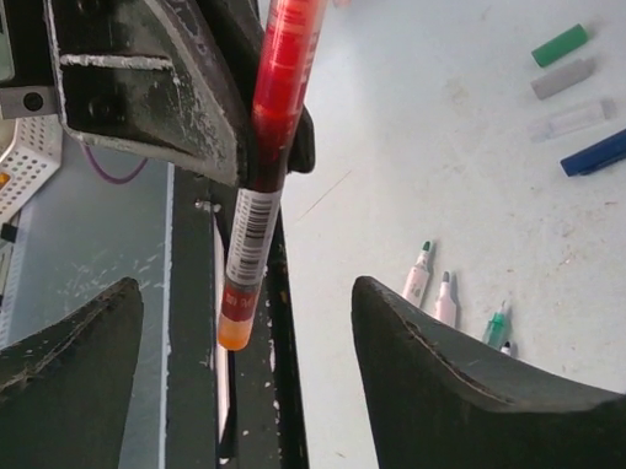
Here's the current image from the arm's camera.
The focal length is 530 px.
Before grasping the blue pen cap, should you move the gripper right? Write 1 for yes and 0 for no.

1

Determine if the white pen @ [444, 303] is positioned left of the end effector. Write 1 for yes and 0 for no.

0

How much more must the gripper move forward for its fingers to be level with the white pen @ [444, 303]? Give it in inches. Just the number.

3.3

